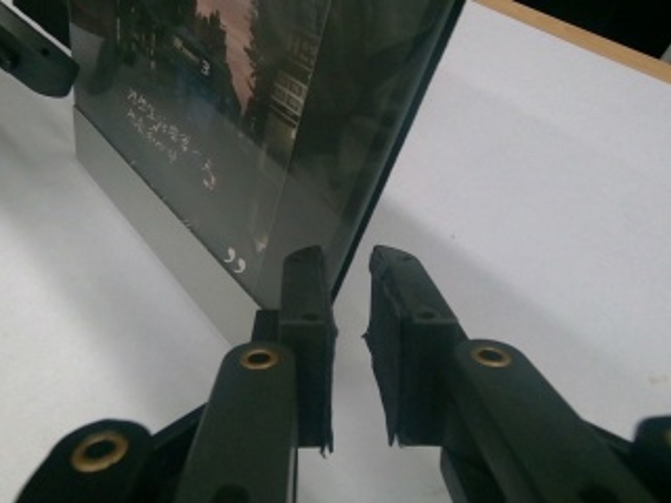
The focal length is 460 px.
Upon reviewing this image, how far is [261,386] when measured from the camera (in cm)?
6.4

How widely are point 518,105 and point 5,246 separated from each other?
0.287m

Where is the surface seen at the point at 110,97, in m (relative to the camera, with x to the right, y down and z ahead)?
(-0.086, -0.059, 0.168)

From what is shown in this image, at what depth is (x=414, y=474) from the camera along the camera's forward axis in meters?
0.141

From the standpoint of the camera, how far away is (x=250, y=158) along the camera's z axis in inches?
4.24

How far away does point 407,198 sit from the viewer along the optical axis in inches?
8.76

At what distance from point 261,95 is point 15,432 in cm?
12.5

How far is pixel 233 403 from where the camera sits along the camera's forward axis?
60 millimetres

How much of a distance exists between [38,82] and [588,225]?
251mm

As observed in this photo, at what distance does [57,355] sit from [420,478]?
12.6 centimetres

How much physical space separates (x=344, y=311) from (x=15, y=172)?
0.164 meters

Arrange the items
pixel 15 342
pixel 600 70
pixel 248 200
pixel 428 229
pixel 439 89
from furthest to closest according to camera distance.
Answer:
pixel 600 70 → pixel 439 89 → pixel 428 229 → pixel 15 342 → pixel 248 200

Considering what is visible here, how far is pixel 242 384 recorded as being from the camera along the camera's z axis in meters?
0.064

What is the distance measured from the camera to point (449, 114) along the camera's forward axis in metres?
0.274

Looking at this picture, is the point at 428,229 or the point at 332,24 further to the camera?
the point at 428,229

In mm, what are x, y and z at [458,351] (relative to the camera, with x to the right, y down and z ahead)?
(19, 16, 74)

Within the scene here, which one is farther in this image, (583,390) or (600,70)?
(600,70)

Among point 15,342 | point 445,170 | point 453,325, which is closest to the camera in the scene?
point 453,325

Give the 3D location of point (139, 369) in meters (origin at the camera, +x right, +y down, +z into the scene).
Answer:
(-0.066, 0.040, 0.150)

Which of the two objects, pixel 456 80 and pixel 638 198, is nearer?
pixel 638 198

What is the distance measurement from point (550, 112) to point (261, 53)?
252mm

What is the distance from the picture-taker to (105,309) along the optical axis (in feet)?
0.533

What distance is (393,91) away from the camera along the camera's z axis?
0.076 meters
